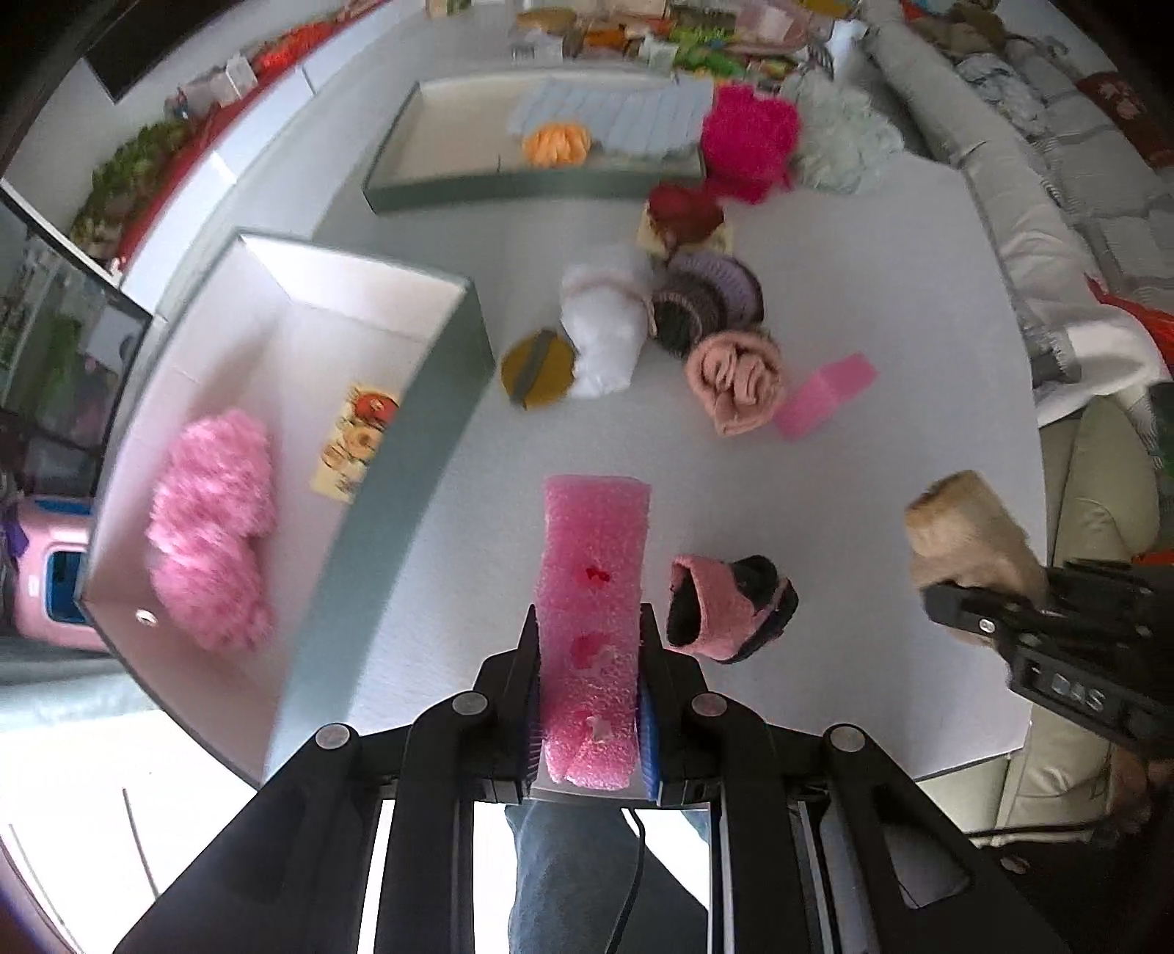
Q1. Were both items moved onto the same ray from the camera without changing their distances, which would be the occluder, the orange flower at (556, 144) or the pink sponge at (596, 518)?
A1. the pink sponge

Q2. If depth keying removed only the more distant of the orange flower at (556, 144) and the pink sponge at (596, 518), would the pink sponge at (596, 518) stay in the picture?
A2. yes

